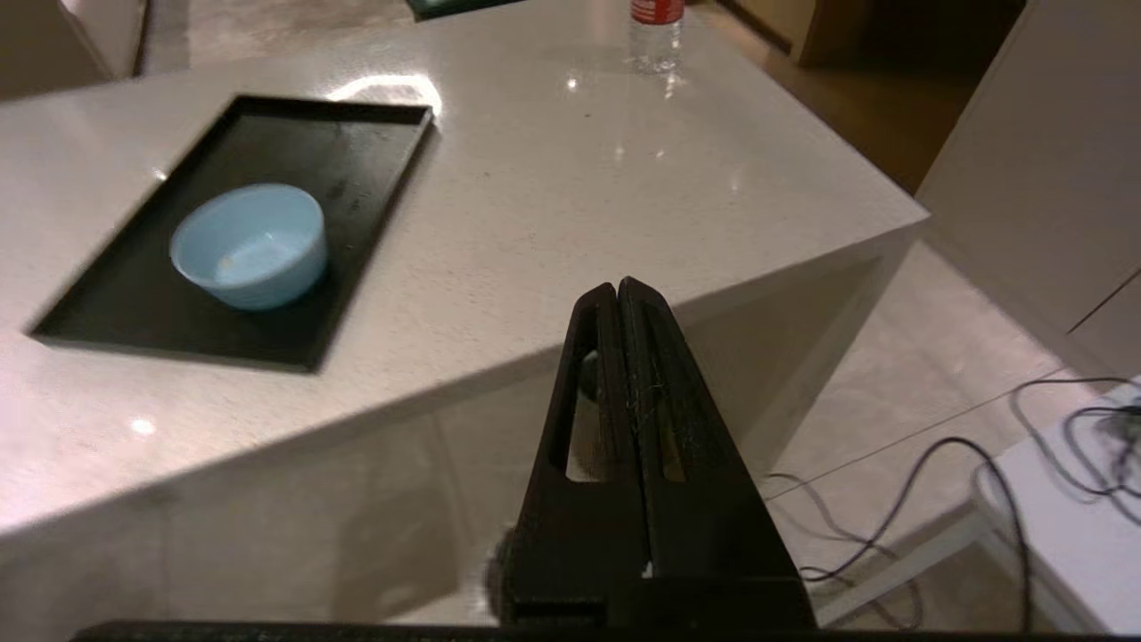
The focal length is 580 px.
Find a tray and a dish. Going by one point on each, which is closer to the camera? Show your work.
Tray: at (356, 168), depth ~ 60.3 cm
Dish: at (249, 245), depth ~ 53.1 cm
Compare the depths: 53.1 < 60.3
Closer: dish
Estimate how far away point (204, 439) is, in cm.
41.9
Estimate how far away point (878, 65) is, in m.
2.326
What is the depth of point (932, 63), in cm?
232.2
